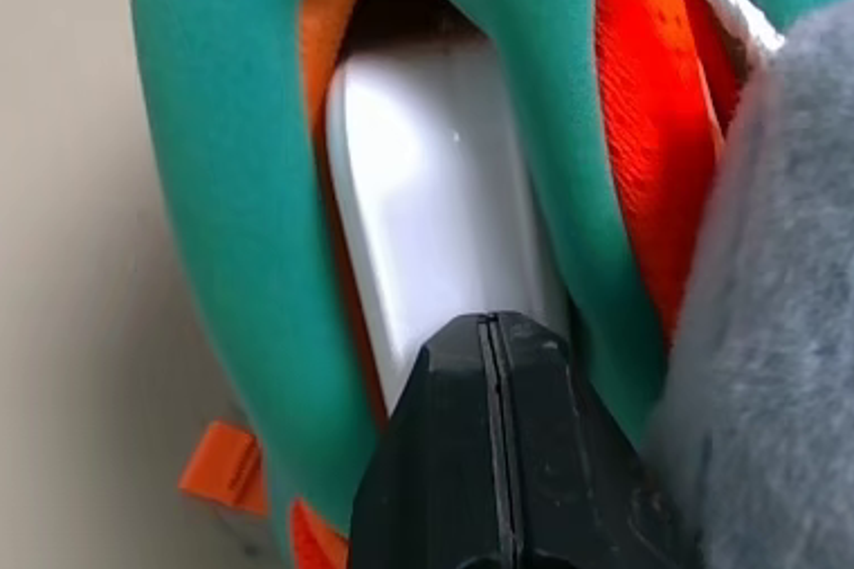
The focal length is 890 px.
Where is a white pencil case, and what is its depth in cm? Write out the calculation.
Position in the image: (425, 199)
Opposite edges: (347, 236), (530, 191)
Apparent span = sqrt((530 - 347)^2 + (236 - 191)^2) = 188 px
Physical span ≈ 2.3 cm
Depth = focal length * physical span / apparent span = 890 * 2.3 / 188 = 10.9 cm
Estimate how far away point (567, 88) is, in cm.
10.4
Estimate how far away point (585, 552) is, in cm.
7.4
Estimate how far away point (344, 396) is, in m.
0.119
